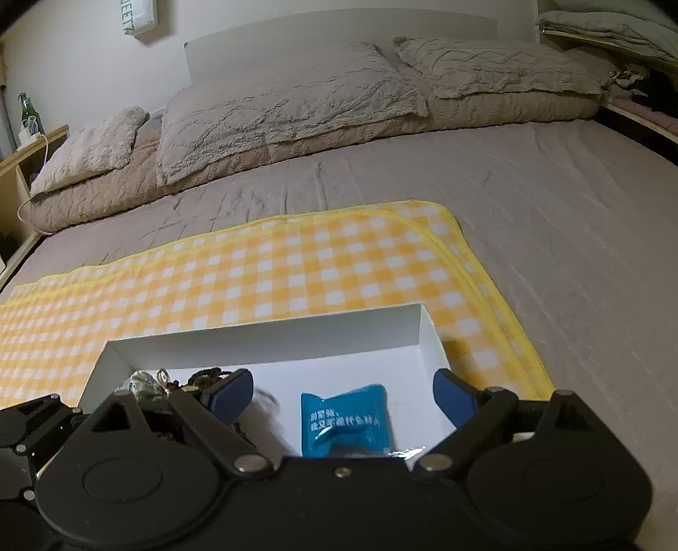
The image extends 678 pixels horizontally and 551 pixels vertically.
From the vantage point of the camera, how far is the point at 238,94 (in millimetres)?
670

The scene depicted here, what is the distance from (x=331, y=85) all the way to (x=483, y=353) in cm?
72.7

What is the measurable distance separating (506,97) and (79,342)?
3.615 ft

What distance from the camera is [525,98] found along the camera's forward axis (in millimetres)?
680

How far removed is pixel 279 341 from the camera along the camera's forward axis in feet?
0.857

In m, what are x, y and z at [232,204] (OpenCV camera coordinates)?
(-0.212, -0.167, 0.540)

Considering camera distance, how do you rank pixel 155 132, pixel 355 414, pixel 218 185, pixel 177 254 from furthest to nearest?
pixel 155 132 > pixel 218 185 > pixel 177 254 > pixel 355 414

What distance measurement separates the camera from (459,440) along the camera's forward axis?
61 mm

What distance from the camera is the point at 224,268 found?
394mm

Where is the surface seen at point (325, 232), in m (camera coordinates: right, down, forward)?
(-0.030, -0.083, 0.419)

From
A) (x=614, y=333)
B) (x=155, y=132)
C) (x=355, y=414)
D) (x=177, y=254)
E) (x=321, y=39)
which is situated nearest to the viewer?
(x=355, y=414)

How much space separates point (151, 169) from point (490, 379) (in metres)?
0.827

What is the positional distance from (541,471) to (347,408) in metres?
0.181

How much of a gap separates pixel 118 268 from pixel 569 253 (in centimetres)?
69.8

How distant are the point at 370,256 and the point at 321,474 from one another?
33.1cm

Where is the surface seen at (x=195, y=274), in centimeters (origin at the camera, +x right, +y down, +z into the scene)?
(-20.5, -2.7, 39.3)

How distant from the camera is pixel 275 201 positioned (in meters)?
0.517

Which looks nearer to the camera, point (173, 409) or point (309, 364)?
point (173, 409)

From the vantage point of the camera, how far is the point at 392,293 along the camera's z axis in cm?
32.8

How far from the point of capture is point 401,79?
67.5 cm

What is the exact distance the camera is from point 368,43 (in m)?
0.797

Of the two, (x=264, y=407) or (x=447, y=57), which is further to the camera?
(x=447, y=57)

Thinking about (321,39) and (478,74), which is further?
(321,39)
